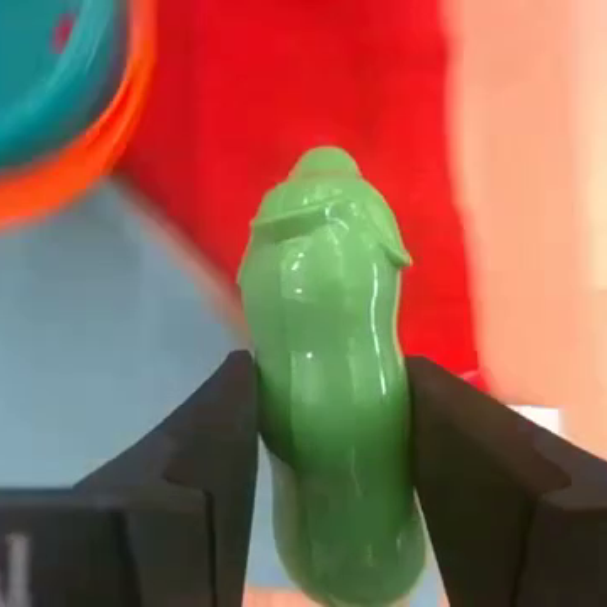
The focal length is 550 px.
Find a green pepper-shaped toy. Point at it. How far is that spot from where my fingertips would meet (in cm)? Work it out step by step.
Where the fingertips would meet: at (326, 394), depth ≈ 10.9 cm
Green pepper-shaped toy: at (326, 255), depth ≈ 9.7 cm
Ahead = object depth - fingertip depth = 9.7 - 10.9 = -1.2 cm
Right of the fingertips ≈ -0.1 cm
Down from the fingertips ≈ -2.6 cm
Distance = √(ahead² + right² + down²) = √((-1.2)² + (-0.1)² + (-2.6)²) = 2.9 cm
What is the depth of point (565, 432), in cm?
23.1
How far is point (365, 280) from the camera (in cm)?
9.7
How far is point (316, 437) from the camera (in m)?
0.096
